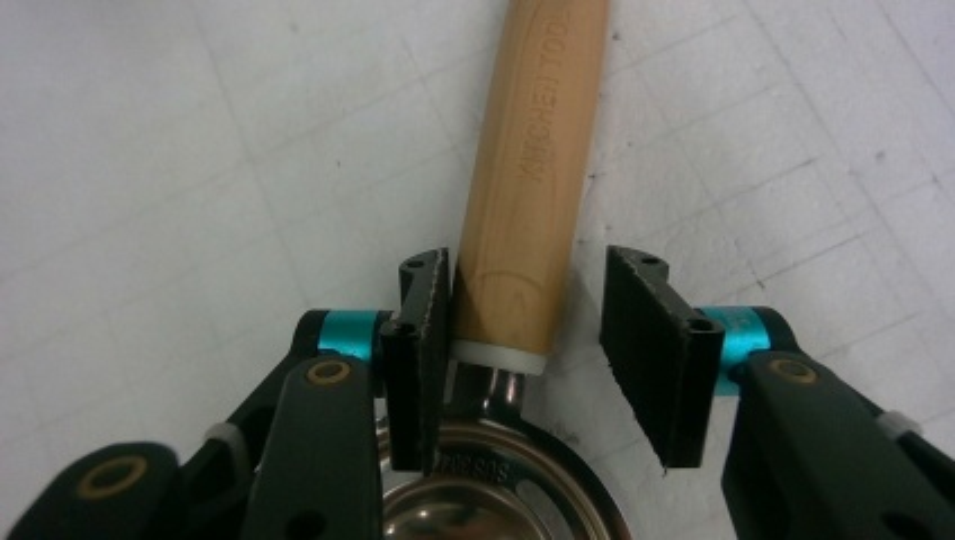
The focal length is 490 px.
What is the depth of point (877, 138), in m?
0.106
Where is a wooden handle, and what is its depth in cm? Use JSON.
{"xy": [546, 84], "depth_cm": 9.7}
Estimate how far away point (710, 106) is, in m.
0.111
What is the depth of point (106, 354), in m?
0.116
